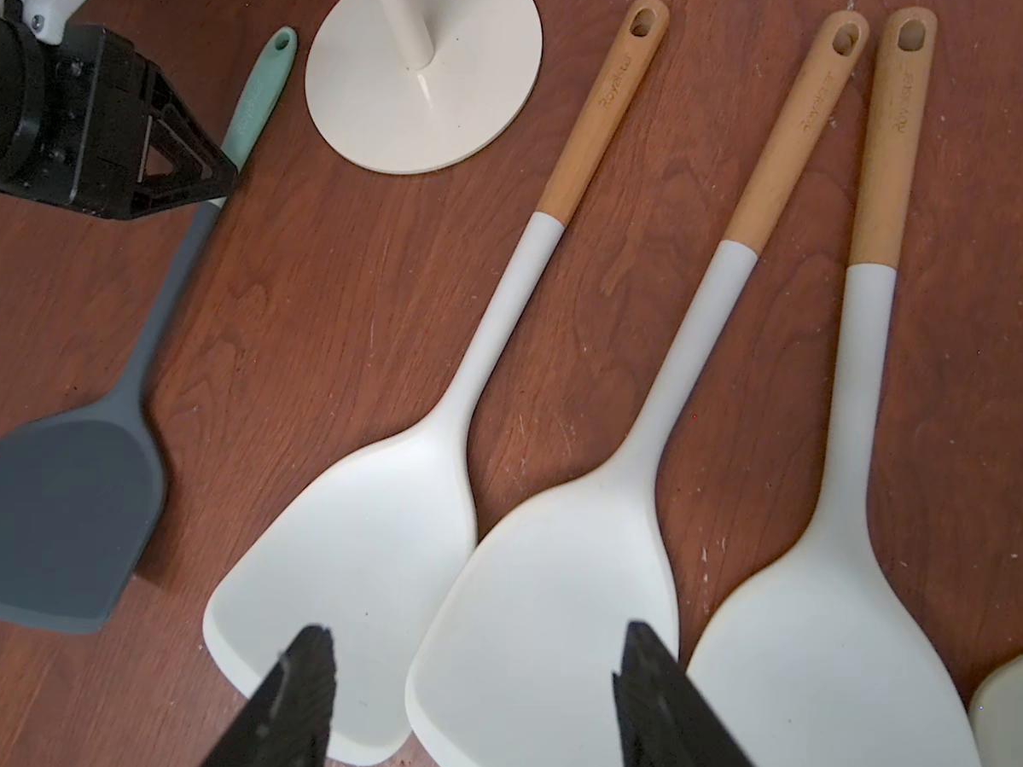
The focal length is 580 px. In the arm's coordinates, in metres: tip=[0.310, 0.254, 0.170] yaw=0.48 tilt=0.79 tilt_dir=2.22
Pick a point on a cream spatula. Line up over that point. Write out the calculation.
Cream spatula: at (537, 627)
Where the gripper would land: (539, 588)
Error right in the picture ≈ 0.000 m
Error up in the picture ≈ -0.013 m
Picture right, in the arm's axes = (cos(yaw), sin(yaw)) = (cos(0.48), sin(0.48)) = (0.887, 0.462)
Picture up, in the arm's axes = (-sin(yaw), cos(yaw)) = (-0.462, 0.887)
Move = error right · picture right + error up · picture up = 0.000 · (0.887, 0.462) + (-0.013) · (-0.462, 0.887) = (0.006, -0.012) m
New position = tip + move = (0.310, 0.254) + (0.006, -0.012) = (0.316, 0.242) m
Distance to move = √(0.006² + (-0.012)²) = 0.013 m
Lined up already (within 0.02 m)? 0.013 < 0.02, so yes
